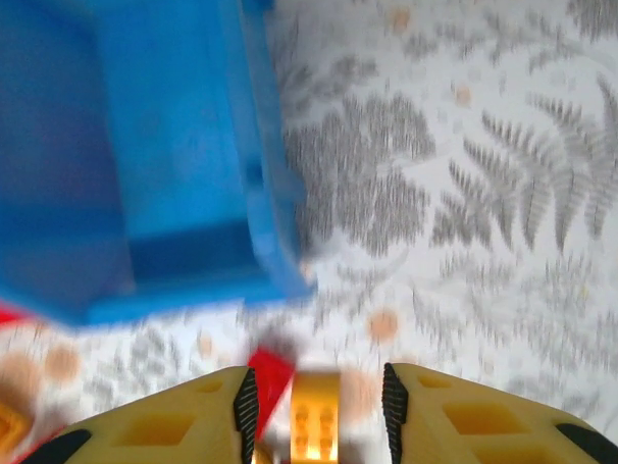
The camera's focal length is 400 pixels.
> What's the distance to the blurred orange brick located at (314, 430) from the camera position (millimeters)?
259 millimeters or so.
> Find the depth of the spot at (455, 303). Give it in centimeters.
I'd estimate 26.3 centimeters.
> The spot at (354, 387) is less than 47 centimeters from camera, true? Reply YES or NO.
YES.
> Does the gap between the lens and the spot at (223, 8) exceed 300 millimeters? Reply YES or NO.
NO.
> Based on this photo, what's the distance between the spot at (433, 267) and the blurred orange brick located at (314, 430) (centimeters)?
They're about 13.3 centimeters apart.
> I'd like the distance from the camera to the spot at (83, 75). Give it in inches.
Around 10.9 inches.
